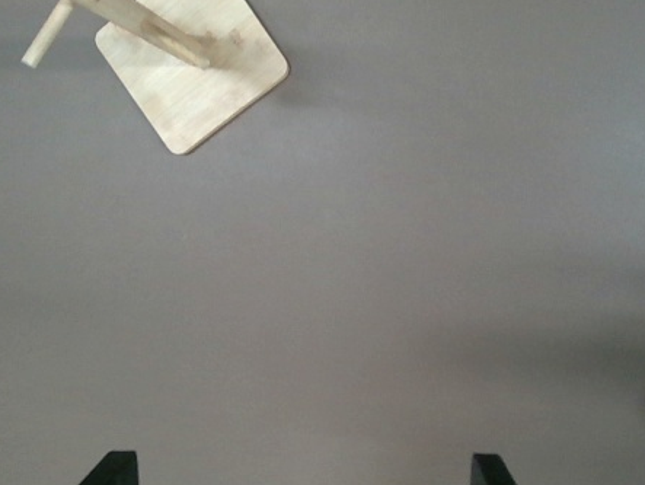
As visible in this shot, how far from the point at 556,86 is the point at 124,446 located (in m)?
0.644

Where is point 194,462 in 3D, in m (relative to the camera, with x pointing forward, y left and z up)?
(0.677, 0.156, -0.268)

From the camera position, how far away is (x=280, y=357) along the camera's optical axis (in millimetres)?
647

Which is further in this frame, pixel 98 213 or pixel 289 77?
pixel 98 213

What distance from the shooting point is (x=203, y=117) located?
0.624 m

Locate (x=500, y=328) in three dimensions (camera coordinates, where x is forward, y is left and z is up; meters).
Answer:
(0.607, -0.194, -0.094)

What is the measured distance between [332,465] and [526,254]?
32.8 centimetres

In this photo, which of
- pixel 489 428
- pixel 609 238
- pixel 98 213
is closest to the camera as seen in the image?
pixel 609 238

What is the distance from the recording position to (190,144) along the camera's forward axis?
24.79 inches

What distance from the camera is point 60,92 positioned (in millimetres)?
655

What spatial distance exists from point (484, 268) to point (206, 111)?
346mm

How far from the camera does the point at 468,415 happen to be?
62.1 cm

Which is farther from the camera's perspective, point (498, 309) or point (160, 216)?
point (160, 216)

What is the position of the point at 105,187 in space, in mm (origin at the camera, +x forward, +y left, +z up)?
(659, 249, 63)

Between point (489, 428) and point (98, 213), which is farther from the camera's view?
point (98, 213)

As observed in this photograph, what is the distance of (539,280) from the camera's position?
1.955 feet

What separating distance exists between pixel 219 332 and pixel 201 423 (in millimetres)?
115

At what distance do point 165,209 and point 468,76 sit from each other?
36.1 centimetres

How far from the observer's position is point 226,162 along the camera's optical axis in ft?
2.081

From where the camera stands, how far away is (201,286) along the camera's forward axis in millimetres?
653

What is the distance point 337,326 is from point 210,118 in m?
0.268

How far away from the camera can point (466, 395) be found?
0.619m

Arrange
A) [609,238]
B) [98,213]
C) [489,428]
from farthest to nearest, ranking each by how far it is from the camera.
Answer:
[98,213]
[489,428]
[609,238]
